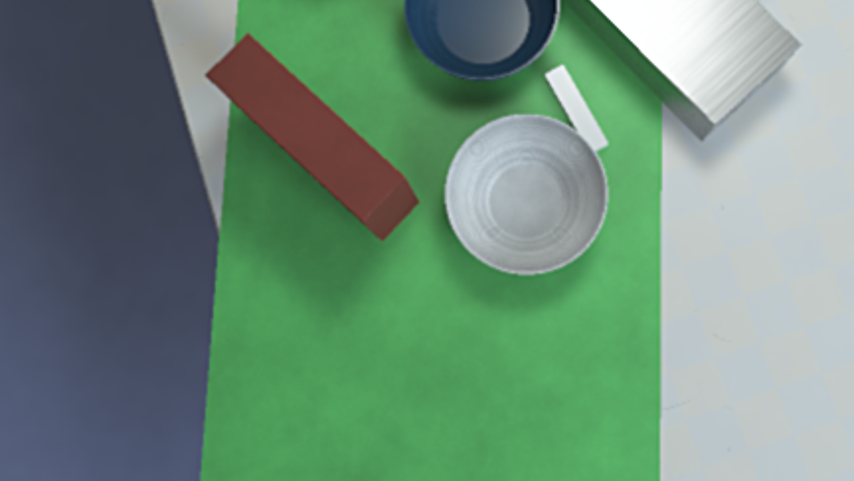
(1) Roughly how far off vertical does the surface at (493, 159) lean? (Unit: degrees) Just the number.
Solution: 47
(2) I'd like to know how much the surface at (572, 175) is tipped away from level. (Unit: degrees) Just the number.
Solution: 43
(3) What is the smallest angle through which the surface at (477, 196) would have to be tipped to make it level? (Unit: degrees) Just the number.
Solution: 42
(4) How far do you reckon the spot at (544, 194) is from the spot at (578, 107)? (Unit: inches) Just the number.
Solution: 2.8
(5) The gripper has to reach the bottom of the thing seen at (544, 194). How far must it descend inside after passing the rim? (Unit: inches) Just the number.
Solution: 1.2
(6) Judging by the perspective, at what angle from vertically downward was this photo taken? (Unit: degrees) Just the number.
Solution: 9
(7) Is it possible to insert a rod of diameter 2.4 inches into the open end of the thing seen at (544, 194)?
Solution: yes
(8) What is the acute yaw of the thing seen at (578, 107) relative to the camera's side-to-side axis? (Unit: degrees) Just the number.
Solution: 62
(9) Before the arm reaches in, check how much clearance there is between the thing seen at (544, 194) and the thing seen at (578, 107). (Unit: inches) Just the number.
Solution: 0.7
